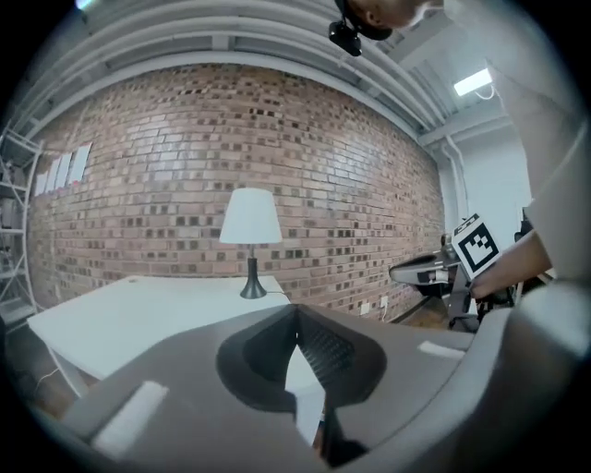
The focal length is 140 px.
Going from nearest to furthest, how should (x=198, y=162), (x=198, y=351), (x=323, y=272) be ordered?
(x=198, y=351)
(x=198, y=162)
(x=323, y=272)

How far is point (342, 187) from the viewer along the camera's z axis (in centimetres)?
91.2

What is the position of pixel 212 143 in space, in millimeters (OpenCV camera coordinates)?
(-452, -516, 631)

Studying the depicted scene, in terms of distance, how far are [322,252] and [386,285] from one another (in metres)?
0.779

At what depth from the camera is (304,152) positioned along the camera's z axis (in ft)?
2.674

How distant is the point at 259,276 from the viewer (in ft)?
2.314

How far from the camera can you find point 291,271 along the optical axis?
0.784 metres

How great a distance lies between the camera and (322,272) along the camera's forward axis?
85.3 centimetres

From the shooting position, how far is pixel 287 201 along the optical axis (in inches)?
30.64

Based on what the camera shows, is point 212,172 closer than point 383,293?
Yes

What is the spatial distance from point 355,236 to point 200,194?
3.295 feet

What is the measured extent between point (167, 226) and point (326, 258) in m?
0.919

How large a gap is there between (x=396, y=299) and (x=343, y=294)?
0.780 m

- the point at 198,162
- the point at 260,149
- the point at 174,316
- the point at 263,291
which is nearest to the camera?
the point at 174,316

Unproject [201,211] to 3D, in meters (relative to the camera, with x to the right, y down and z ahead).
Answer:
(-0.466, -0.124, 0.627)

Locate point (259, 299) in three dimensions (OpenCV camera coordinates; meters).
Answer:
(-0.118, 0.220, 0.444)

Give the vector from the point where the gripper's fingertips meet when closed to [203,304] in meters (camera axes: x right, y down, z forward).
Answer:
(-0.296, 0.168, 0.264)

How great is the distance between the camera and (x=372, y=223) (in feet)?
3.325

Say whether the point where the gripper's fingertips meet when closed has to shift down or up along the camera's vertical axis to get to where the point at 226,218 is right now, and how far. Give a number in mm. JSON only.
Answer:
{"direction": "up", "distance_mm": 106}

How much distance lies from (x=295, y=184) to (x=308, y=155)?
23.6cm

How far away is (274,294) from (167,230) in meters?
0.624

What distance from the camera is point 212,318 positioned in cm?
31.0

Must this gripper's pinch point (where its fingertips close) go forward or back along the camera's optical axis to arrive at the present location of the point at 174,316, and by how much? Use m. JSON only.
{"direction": "forward", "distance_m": 0.169}

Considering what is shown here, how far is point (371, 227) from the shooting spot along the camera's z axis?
1.007m

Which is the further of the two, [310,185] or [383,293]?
[383,293]

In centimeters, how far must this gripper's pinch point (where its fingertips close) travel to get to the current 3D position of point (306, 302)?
79.4

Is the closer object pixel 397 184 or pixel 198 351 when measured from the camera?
pixel 198 351
